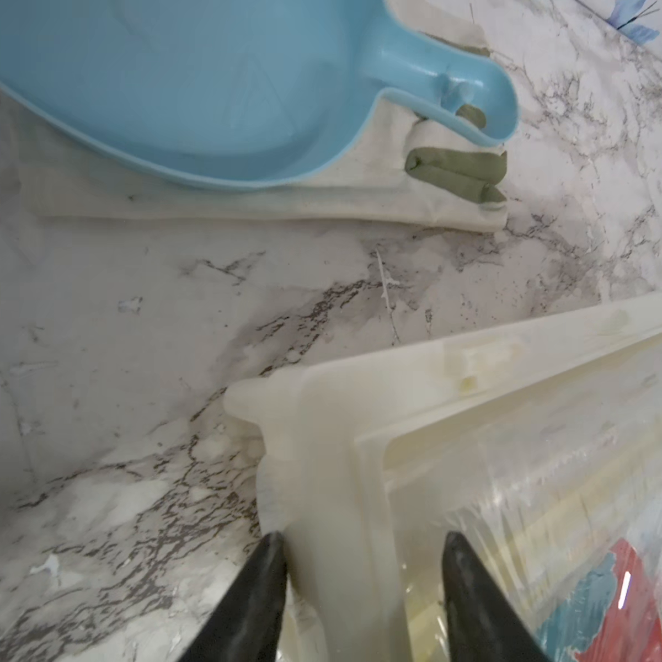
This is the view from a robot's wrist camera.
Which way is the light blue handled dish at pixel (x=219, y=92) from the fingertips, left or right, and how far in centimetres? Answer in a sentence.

The left/right gap between the gripper fingers and the light blue handled dish at pixel (x=219, y=92) measures 5 centimeters to the left.

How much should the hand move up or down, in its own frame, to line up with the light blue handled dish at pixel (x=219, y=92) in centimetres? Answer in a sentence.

In tool coordinates, the vertical delta from the gripper's pointing axis to the light blue handled dish at pixel (x=219, y=92) is 10 centimeters up.

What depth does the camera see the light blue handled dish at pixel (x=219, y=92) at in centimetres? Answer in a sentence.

The camera sees the light blue handled dish at pixel (x=219, y=92) at a depth of 14 centimeters.

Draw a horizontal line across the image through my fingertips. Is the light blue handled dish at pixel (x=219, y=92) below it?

No.

